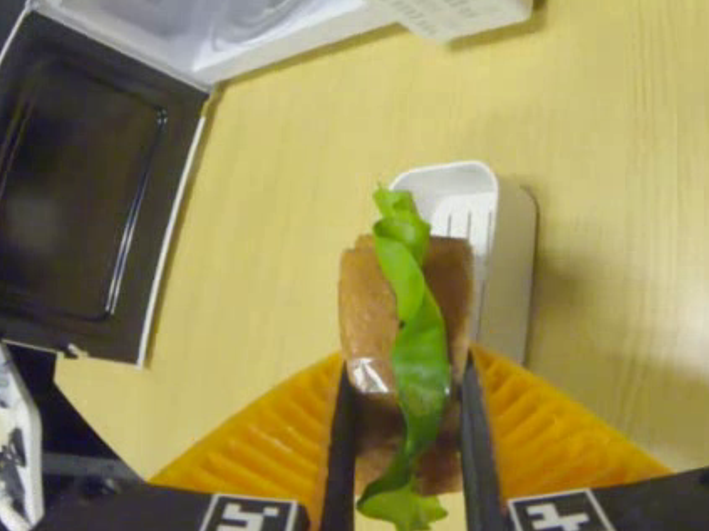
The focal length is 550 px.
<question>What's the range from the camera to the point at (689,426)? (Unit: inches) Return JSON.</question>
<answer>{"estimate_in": 8.0}</answer>
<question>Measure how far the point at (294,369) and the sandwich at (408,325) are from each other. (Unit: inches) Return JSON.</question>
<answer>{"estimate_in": 11.2}</answer>
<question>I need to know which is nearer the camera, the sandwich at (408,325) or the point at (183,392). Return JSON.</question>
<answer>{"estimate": "sandwich at (408,325)"}</answer>
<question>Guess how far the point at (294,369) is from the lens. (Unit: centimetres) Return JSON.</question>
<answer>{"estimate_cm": 40.4}</answer>
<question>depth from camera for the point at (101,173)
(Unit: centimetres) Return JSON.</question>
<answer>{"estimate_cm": 53.1}</answer>
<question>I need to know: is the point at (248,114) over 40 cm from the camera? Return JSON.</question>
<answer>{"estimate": true}</answer>
